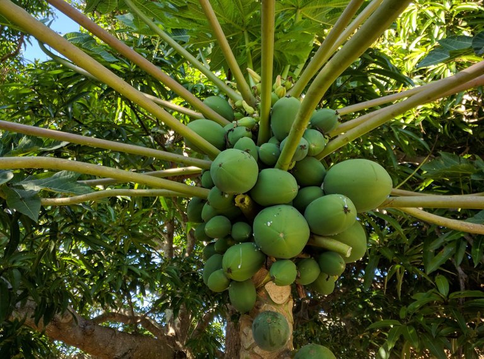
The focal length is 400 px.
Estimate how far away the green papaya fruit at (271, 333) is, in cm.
127.6
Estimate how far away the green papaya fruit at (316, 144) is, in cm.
147.2
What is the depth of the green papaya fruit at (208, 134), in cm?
163.5
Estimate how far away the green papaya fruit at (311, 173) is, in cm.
148.6
